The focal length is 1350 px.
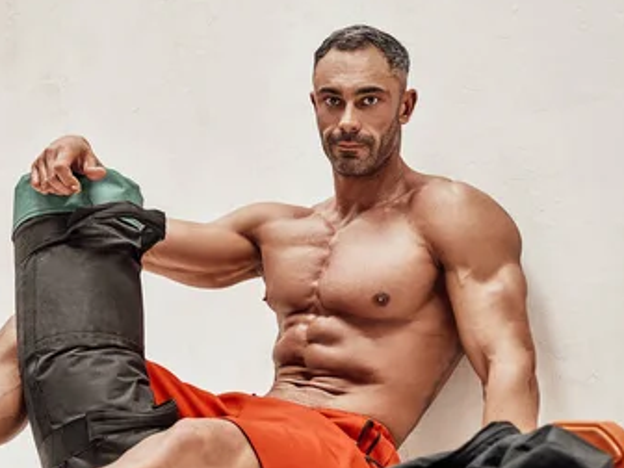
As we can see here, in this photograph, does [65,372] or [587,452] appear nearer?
[587,452]

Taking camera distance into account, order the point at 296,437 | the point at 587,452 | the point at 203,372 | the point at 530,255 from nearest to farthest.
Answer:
the point at 587,452 < the point at 296,437 < the point at 530,255 < the point at 203,372

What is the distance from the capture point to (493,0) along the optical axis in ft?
10.8

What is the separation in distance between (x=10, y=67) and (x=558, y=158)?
1907 mm

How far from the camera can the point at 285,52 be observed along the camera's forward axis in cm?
369

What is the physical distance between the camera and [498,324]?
116 inches

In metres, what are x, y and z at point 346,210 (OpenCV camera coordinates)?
(0.08, -0.06, 3.28)

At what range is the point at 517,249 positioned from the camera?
309 centimetres

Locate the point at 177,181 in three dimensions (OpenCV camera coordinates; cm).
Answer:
(-39, -15, 387)

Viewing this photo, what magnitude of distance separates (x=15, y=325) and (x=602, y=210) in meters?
1.35

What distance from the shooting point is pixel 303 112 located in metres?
3.65

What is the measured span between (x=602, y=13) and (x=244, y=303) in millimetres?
1248

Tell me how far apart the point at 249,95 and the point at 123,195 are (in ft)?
2.90

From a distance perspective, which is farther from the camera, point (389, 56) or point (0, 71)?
point (0, 71)

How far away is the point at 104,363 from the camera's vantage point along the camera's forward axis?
2771 mm

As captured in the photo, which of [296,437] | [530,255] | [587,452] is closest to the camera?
[587,452]

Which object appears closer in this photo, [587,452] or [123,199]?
[587,452]

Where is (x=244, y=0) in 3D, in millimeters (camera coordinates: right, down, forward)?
(-189, -647, 3754)

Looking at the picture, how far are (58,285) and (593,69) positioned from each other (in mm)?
1304

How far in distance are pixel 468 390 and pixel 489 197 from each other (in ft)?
1.53

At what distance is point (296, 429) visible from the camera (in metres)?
2.71

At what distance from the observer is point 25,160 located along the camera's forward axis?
13.8ft

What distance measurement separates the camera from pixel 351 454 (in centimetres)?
276
